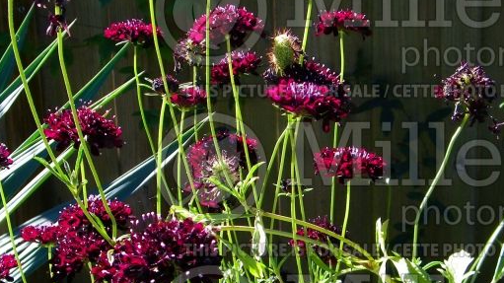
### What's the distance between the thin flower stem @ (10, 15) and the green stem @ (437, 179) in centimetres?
about 34.9 centimetres

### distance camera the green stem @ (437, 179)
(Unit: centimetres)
about 88.0 centimetres

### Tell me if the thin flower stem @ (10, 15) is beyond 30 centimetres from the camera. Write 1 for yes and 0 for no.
1

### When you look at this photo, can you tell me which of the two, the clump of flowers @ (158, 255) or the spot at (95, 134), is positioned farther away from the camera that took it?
the spot at (95, 134)

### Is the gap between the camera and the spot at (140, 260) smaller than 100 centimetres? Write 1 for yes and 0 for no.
1

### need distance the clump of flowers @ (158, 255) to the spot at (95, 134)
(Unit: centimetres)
about 14.8 centimetres

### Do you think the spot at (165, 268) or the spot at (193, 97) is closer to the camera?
the spot at (165, 268)

